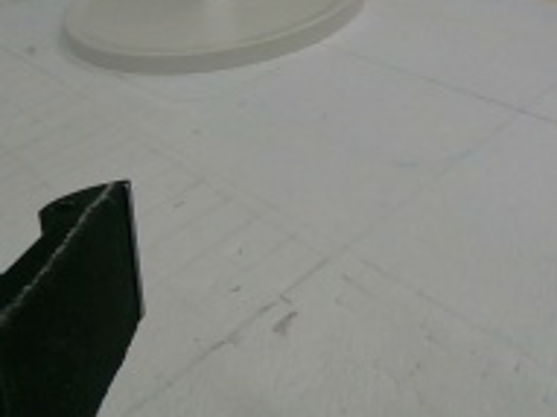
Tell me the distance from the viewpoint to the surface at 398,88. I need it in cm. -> 32.5
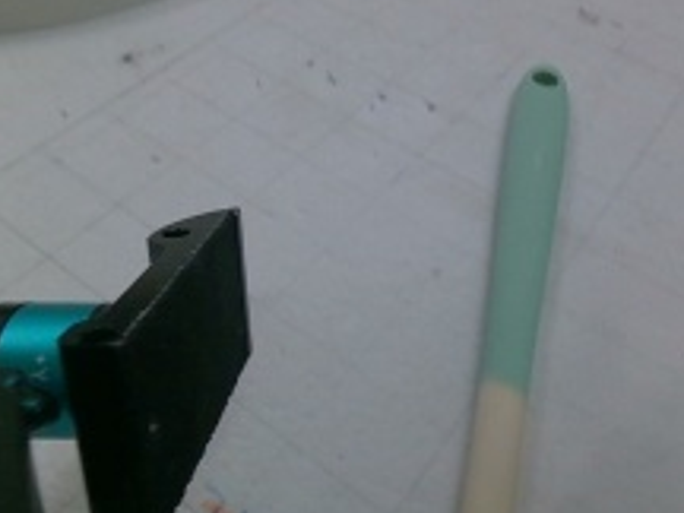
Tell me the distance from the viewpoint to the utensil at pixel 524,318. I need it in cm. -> 14.3
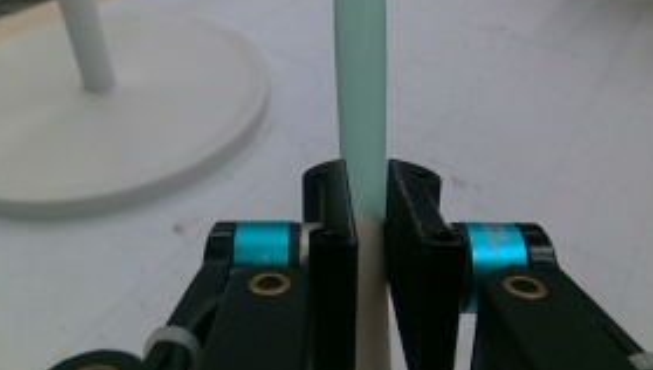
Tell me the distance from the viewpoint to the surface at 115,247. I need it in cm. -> 23.1
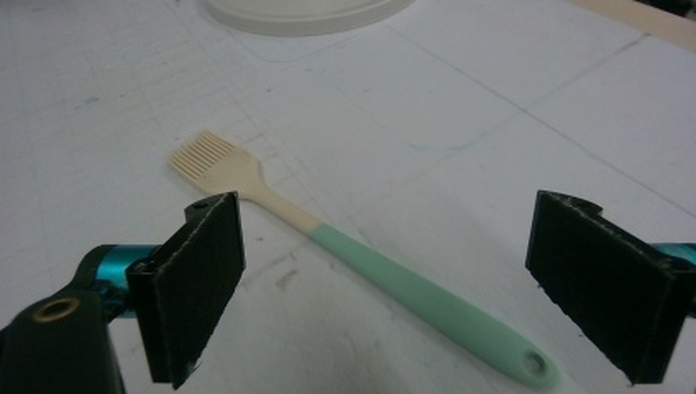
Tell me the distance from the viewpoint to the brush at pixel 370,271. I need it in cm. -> 14.9
